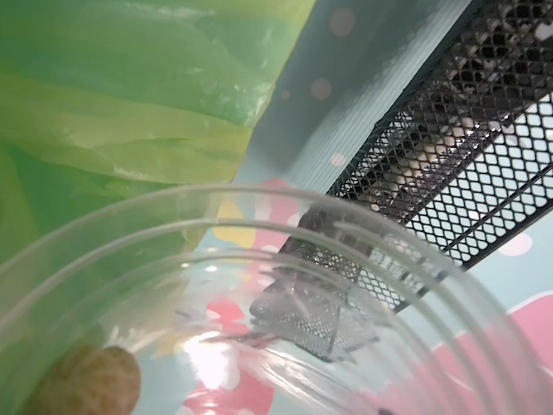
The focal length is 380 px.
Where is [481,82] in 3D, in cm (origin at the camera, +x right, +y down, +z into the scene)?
(9.6, -5.5, 20.2)

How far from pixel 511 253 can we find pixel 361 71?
0.258 metres

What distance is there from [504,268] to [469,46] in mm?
351

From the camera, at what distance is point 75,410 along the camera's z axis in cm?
7.0

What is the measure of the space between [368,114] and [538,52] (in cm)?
21.8

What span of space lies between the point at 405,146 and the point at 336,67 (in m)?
0.187

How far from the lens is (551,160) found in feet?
0.669

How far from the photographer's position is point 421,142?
227 mm

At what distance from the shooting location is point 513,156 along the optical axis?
211mm

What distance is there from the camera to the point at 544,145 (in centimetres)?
20.3

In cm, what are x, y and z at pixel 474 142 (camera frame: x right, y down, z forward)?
(10.0, -3.0, 21.6)

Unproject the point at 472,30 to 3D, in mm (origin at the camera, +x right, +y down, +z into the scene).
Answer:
(87, -74, 193)

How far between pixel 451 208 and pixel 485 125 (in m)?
0.050

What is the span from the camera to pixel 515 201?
0.714 feet

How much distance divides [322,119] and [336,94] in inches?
1.10

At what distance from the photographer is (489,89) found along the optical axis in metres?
0.203

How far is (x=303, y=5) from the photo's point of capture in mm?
132

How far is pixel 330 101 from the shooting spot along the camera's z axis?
0.411 metres
